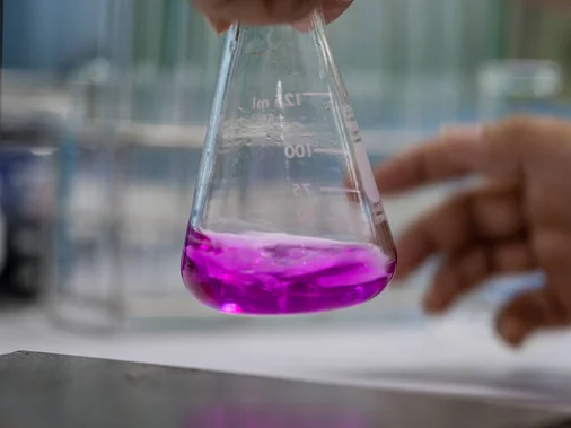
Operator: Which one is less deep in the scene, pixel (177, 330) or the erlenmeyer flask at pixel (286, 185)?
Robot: The erlenmeyer flask at pixel (286, 185), it seems.
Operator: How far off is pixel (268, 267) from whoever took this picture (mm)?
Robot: Somewhere near 462mm.
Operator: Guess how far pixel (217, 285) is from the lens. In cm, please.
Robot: It's 46.7cm away.
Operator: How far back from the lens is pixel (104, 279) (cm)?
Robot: 72.0cm or so.
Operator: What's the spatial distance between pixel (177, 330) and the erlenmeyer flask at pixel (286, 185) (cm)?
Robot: Approximately 25.6cm.
